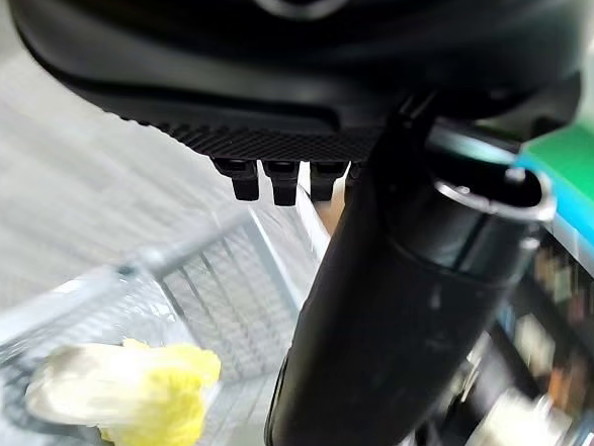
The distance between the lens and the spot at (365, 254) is 6 centimetres.
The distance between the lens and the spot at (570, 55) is 5 centimetres.
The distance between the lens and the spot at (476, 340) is 6 centimetres.
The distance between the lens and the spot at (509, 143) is 5 centimetres.
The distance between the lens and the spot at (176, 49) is 5 centimetres.
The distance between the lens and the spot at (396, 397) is 7 centimetres.
